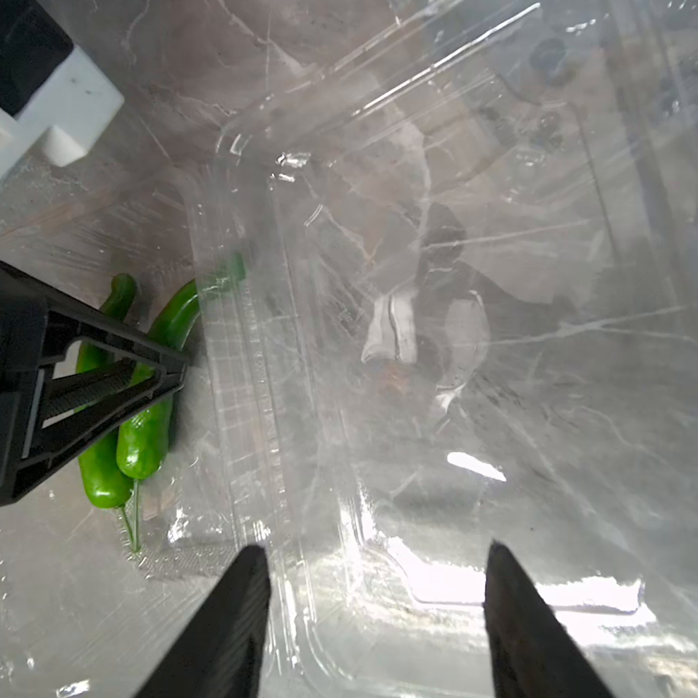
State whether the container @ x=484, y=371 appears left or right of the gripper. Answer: right
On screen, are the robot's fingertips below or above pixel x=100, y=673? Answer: above
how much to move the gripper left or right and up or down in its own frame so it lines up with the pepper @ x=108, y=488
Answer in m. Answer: 0.121 meters to the left and 0.079 meters down
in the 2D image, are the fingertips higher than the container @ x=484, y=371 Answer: no
